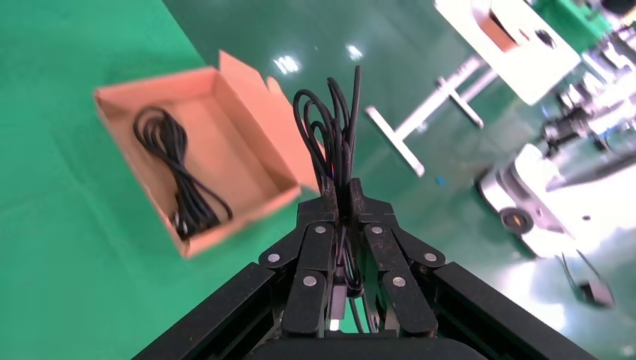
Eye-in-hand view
How far away from the viewer does point column 88, row 14 sit? No need to be exact.
Answer: Around 52 centimetres
How far away from the viewer does point column 304, row 16 sit? No need to be exact.
Answer: Around 212 centimetres
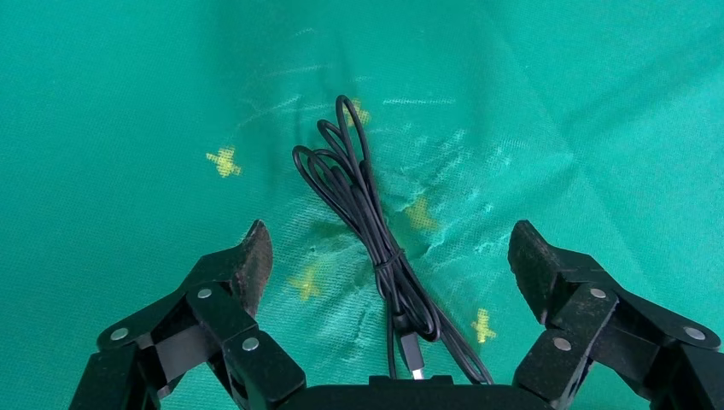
How far away from the viewer does point column 627, row 268 sit? No need to be exact.
Answer: Around 20 centimetres
How far away from the viewer does point column 455, row 316 sit? No need to be exact.
Answer: Around 18 centimetres
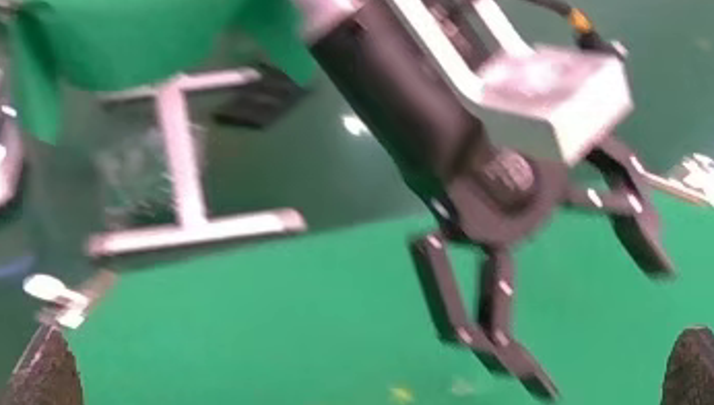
How far away from the viewer does point column 225, row 122 sit? No need to be exact.
Answer: Around 263 centimetres
How far away from the viewer does point column 291, row 162 sit? No need to be exact.
Answer: Around 242 centimetres
